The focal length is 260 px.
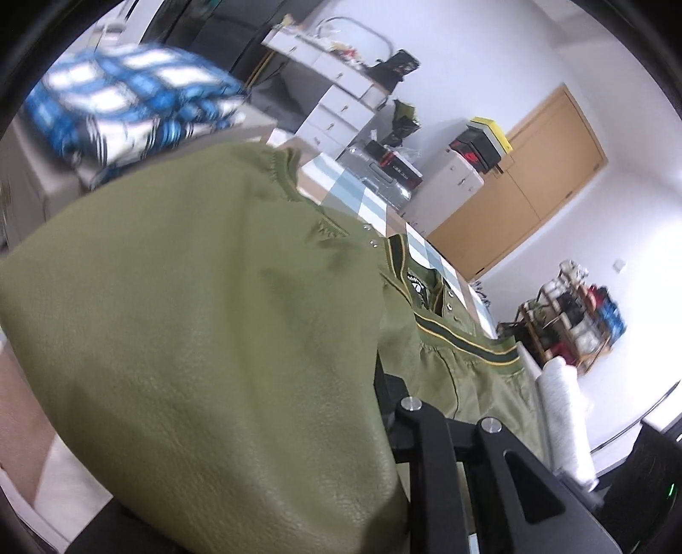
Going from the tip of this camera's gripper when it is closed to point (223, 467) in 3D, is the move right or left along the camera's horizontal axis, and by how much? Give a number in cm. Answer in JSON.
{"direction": "left", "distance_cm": 3.1}

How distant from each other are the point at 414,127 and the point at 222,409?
1.957 m

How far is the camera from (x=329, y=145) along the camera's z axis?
149.9 centimetres

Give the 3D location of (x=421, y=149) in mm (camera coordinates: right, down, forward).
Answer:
(606, -1105, 1777)

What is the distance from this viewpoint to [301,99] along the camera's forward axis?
5.193 ft

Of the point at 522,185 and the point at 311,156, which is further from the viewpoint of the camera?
the point at 522,185

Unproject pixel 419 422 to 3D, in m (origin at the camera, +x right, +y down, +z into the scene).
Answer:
(0.022, 0.039, 0.068)

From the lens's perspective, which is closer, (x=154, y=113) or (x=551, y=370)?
(x=154, y=113)

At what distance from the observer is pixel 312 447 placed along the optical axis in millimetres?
64

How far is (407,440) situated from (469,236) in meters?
2.428

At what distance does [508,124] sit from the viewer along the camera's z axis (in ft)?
4.839

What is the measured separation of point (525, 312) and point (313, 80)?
2.215 m

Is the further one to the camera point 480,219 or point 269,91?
point 480,219

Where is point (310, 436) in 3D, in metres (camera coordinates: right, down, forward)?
(-0.010, 0.042, 0.066)

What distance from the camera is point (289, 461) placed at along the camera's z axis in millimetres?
59

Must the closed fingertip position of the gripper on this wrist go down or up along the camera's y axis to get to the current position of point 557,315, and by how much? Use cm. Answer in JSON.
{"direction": "down", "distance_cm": 11.5}

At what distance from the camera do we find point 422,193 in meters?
1.555

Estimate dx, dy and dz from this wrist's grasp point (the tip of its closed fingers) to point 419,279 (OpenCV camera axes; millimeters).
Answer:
(121, -52, 277)

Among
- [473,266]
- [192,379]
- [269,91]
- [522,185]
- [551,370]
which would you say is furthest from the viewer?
[473,266]

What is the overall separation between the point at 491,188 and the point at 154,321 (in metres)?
2.374

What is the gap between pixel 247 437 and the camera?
6.1 centimetres

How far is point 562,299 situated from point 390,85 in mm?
1716

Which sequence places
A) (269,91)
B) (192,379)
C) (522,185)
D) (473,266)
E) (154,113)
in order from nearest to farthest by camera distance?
(192,379)
(154,113)
(269,91)
(522,185)
(473,266)

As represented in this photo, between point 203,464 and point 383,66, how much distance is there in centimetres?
186.5

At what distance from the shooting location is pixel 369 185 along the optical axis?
55.35 inches

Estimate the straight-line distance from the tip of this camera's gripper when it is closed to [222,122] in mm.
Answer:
270

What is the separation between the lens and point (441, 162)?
4.973ft
